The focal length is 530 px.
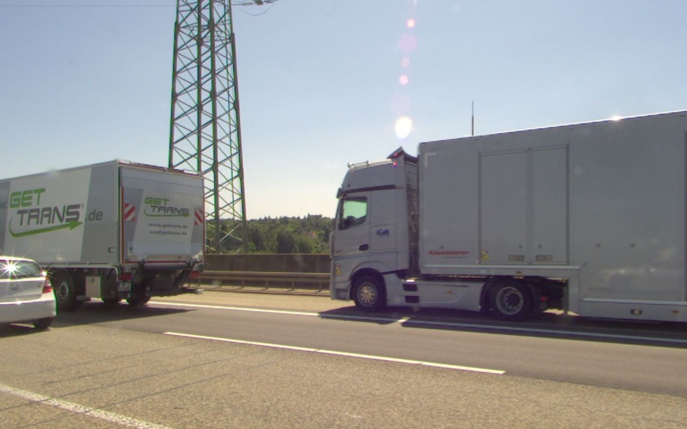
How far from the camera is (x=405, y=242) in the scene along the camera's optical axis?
1290 cm

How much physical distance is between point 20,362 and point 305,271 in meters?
13.8

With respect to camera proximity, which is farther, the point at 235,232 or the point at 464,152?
the point at 235,232

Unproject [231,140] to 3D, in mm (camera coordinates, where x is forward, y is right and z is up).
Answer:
(60934, -12347, 7856)

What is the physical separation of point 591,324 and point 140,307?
11719 millimetres

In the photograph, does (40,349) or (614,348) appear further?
(40,349)

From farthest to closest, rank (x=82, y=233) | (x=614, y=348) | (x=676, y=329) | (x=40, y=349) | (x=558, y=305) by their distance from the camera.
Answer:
(x=82, y=233) > (x=558, y=305) > (x=676, y=329) > (x=40, y=349) > (x=614, y=348)

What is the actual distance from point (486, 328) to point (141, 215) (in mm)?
8733

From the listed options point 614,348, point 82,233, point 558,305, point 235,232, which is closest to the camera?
point 614,348

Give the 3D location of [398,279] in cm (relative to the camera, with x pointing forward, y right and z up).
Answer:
(1292, 137, -154)

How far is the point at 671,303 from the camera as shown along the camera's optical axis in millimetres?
9499

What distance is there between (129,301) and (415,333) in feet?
34.5

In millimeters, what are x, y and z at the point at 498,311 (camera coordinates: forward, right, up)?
(11633, 3493, -2083)

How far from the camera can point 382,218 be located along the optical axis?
1334 cm

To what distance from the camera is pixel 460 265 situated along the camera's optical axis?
39.3 ft

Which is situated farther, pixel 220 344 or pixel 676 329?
pixel 676 329

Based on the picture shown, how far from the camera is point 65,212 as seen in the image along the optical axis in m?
14.5

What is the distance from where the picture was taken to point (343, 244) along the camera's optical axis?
46.1 ft

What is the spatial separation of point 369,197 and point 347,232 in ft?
3.66

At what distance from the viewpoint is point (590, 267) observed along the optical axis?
1037 centimetres

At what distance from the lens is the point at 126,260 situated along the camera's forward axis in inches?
516

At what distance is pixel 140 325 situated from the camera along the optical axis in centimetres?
1143

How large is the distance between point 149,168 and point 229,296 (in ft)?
21.9
